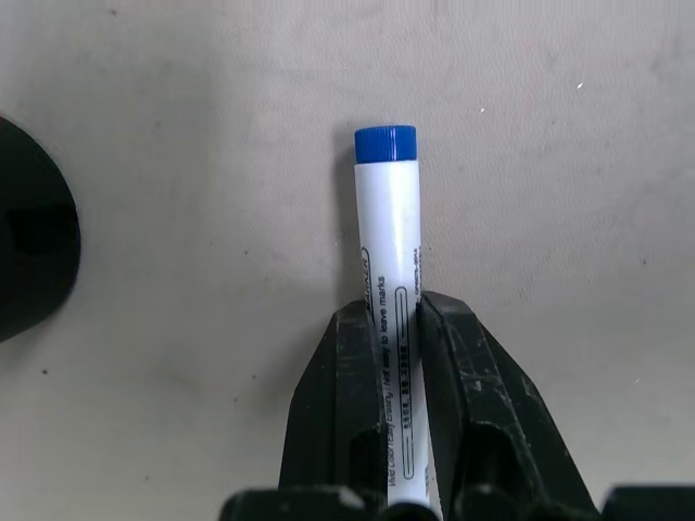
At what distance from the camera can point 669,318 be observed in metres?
0.105

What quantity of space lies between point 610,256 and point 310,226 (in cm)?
7.3

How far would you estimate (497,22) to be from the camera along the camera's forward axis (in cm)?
9.1

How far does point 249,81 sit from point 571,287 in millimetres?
90

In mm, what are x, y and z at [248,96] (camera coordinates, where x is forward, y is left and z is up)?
(96, 22, 38)

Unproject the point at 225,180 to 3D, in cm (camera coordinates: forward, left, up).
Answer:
(10.1, 2.9, 1.9)

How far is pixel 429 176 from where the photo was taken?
0.100m

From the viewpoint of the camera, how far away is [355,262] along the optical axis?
0.348 ft

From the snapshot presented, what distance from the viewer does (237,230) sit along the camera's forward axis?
0.104 meters

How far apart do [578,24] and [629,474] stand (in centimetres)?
11.7

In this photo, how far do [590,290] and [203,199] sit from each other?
0.096 m

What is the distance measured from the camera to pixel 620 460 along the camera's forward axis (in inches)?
4.52

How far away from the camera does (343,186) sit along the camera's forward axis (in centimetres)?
10.2

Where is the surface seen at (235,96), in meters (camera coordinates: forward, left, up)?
(0.097, 0.025, 0.038)

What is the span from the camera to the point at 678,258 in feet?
0.334

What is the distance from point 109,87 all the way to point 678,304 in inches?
5.72

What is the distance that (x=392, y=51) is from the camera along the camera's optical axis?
0.093 meters

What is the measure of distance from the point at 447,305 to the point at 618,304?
0.048 meters
